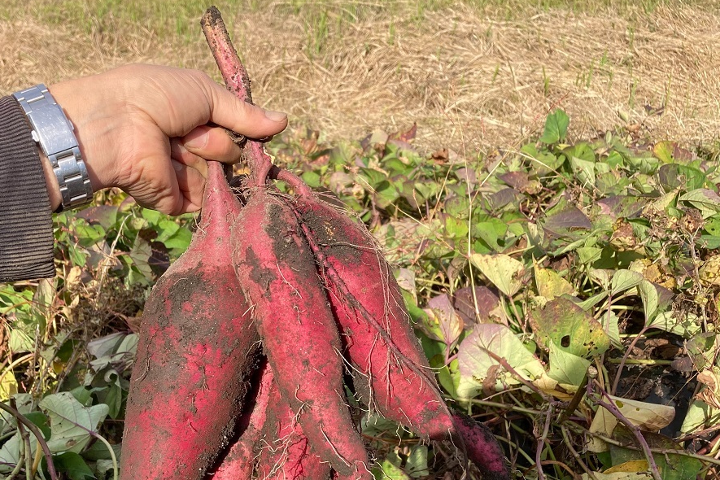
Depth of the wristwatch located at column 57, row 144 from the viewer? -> About 43.8 centimetres from the camera.
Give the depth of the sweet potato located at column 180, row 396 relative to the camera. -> I'd say 40.6 centimetres.
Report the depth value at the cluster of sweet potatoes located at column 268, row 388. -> 44.0 centimetres from the camera.
